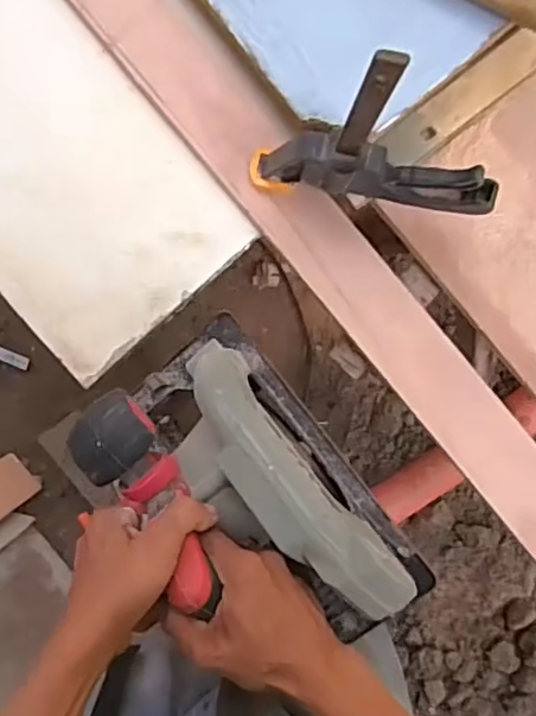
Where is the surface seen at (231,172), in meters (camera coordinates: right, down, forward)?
(-0.036, -0.158, 0.633)

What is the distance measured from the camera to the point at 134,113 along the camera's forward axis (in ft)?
2.12

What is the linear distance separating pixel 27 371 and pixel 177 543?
0.95m

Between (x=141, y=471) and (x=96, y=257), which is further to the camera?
(x=96, y=257)

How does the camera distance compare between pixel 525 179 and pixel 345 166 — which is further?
pixel 525 179

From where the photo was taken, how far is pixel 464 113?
668 millimetres

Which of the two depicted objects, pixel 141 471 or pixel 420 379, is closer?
pixel 141 471

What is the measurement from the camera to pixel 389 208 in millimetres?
675

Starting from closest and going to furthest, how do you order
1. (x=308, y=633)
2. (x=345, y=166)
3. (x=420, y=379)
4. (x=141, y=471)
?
(x=308, y=633)
(x=141, y=471)
(x=345, y=166)
(x=420, y=379)

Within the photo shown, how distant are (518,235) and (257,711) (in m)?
0.48

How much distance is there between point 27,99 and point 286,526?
1.562ft

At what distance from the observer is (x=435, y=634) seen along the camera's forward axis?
1.25 m

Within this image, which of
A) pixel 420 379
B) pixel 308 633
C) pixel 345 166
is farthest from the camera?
pixel 420 379

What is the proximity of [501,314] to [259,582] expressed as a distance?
38.9 centimetres

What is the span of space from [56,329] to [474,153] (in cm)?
42.1

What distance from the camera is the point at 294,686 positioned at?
39.0 cm

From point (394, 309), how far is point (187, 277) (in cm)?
19.3

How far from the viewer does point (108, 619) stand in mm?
378

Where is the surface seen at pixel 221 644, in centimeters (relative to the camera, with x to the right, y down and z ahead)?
(-3.0, 18.2, 40.4)

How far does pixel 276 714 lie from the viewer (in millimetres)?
525

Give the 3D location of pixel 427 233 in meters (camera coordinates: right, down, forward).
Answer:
(0.145, -0.109, 0.672)

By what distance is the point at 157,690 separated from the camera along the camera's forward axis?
57.1 cm

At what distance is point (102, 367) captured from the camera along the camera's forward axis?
0.66 meters
